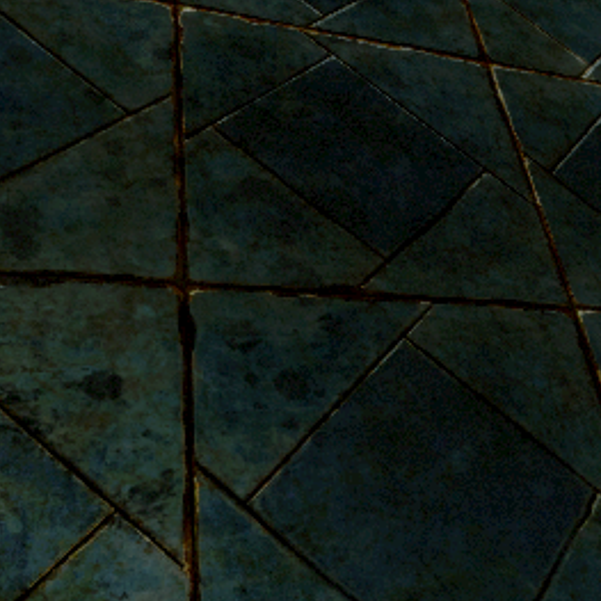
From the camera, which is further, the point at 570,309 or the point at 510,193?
the point at 510,193

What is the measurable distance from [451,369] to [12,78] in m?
1.72

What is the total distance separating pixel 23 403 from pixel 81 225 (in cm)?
61

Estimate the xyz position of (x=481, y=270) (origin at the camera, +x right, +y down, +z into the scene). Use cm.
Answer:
(65, -10, 257)

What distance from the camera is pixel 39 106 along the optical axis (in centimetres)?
255

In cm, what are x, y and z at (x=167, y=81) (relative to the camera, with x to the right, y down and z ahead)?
(-46, -77, 277)

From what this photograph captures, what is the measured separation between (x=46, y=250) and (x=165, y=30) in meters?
1.15

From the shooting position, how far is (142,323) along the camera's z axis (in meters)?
2.14

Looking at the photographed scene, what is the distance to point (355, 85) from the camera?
3.02 m

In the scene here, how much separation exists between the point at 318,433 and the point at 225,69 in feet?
5.01

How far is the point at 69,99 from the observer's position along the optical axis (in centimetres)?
260

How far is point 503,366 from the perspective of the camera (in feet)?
7.66

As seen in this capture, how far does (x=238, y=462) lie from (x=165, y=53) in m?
1.65

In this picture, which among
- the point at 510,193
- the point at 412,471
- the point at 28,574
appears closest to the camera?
the point at 28,574

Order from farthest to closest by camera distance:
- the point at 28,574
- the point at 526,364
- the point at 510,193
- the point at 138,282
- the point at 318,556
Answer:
the point at 510,193
the point at 526,364
the point at 138,282
the point at 318,556
the point at 28,574

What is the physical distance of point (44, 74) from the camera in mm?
2640

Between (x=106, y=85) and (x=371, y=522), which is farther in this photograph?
(x=106, y=85)

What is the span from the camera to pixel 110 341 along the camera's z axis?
2.08 m

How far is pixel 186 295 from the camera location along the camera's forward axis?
222 cm

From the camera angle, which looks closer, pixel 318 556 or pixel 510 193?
pixel 318 556

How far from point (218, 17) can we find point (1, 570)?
2241 mm

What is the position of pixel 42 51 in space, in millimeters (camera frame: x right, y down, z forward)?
(-866, -839, 2702)

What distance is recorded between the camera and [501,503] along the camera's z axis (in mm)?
2030
